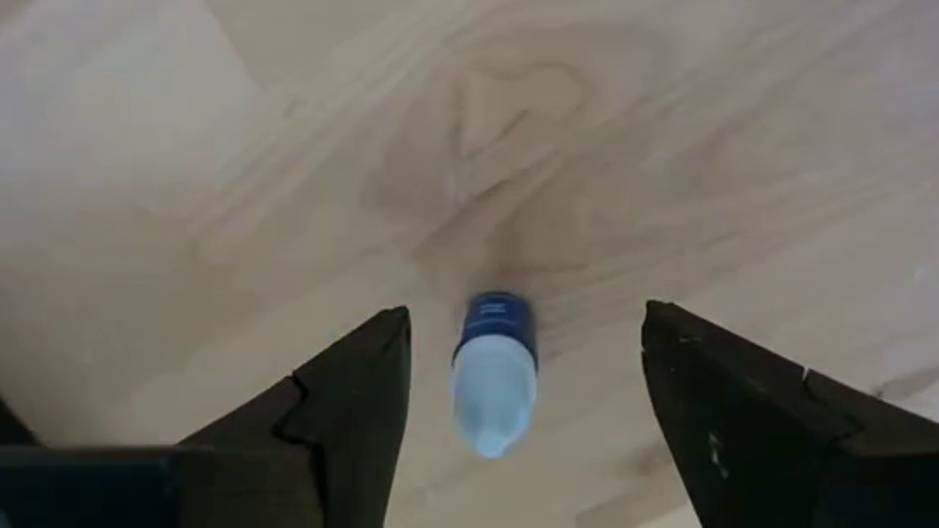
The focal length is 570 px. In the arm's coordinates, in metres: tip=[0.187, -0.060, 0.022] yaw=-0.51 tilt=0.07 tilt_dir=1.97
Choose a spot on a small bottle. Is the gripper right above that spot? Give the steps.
Small bottle: pixel (495, 372)
Spot straight below the gripper: (518, 254)
Offset right in the image ≈ -0.005 m
Offset up in the image ≈ -0.014 m
Image right, in the arm's axes = (cos(yaw), sin(yaw)) = (cos(-0.51), sin(-0.51)) = (0.873, -0.488)
Image up, in the arm's axes = (-sin(yaw), cos(yaw)) = (0.488, 0.873)
Move = offset right · image right + offset up · image up = -0.005 · (0.873, -0.488) + (-0.014) · (0.488, 0.873) = (-0.011, -0.010) m
Target = tip + move = (0.187, -0.060) + (-0.011, -0.010) = (0.176, -0.070) m
Distance to move = √((-0.011)² + (-0.010)²) = 0.015 m
Lined up (within 0.02 m)? 0.015 < 0.02, so yes
